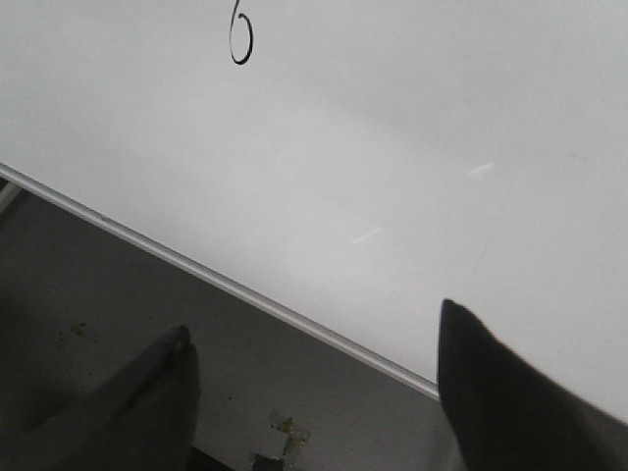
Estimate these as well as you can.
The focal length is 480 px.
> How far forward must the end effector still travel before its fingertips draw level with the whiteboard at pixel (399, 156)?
roughly 256 millimeters
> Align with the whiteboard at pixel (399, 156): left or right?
right
